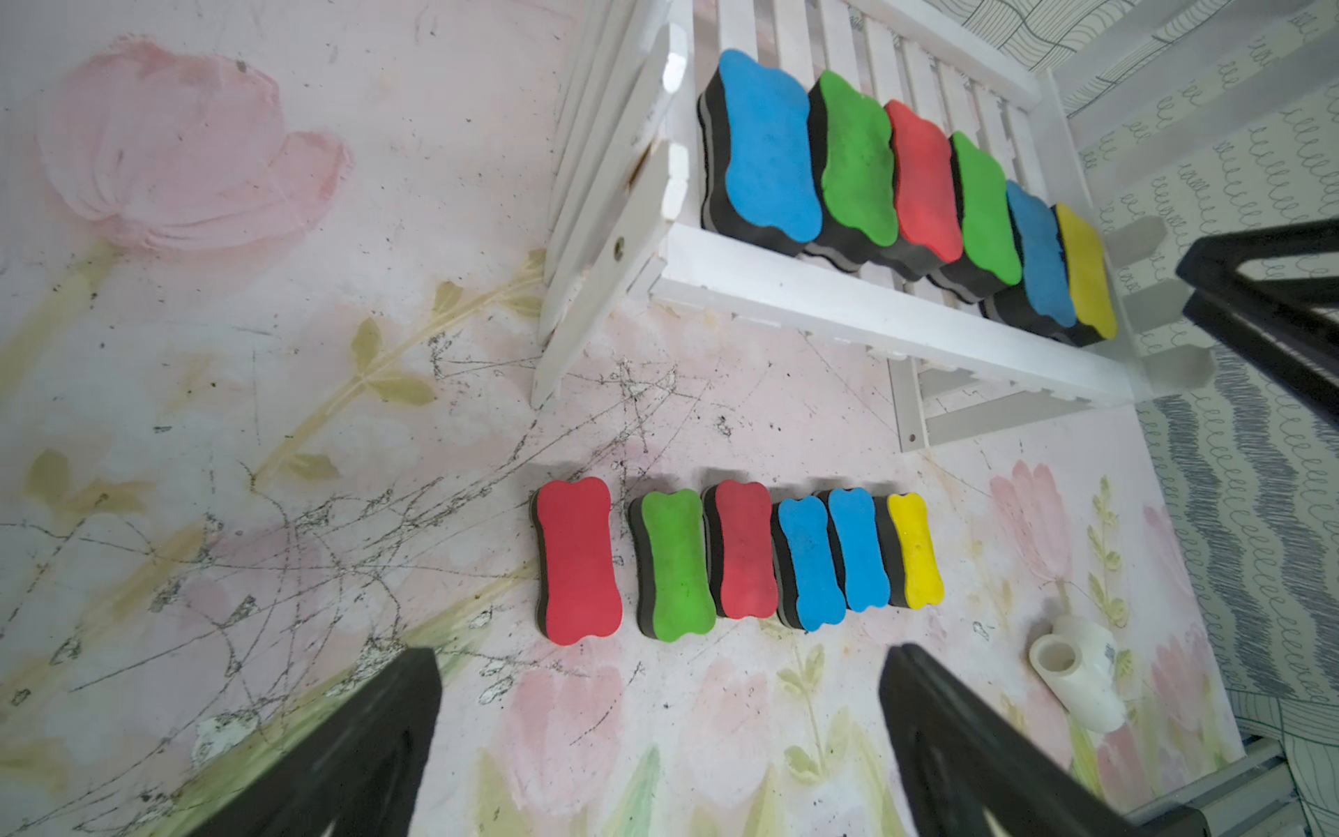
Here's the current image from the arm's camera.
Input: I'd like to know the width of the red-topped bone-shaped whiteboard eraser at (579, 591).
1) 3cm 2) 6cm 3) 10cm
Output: 1
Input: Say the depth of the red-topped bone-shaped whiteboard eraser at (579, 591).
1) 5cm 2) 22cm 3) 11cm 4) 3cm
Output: 2
